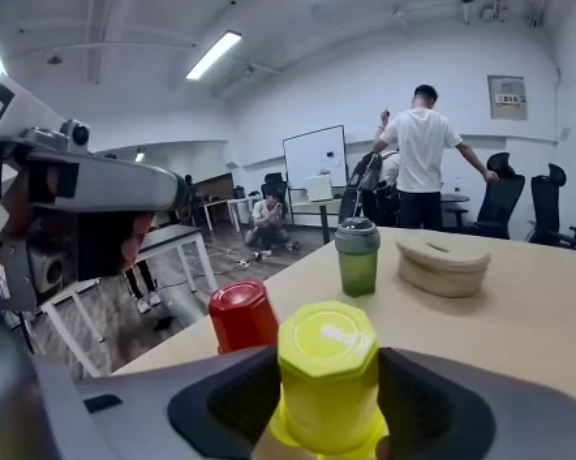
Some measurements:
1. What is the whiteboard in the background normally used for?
It is used for writing or drawing with markers that can be wiped off.
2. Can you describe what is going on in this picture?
A gripper holds a yellow object near a light wooden table, where a red cup, a green container with a grey lid and a beige lidded container are sitting. Behind the table is a white-walled room with office chairs and a whiteboard. A person in a white T-shirt stands with their back to the camera, and another person is crouching farther back.
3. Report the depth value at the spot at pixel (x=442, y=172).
about 1.84 m
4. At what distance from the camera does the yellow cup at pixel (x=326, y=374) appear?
about 0.07 m
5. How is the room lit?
It is fairly bright, with a long strip light glowing on the ceiling.
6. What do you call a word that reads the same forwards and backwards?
It is called a palindrome.
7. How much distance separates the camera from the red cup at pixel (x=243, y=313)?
about 0.13 m
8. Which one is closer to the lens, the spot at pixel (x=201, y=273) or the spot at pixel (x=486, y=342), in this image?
the spot at pixel (x=486, y=342)
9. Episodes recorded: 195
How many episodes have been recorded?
195 episodes
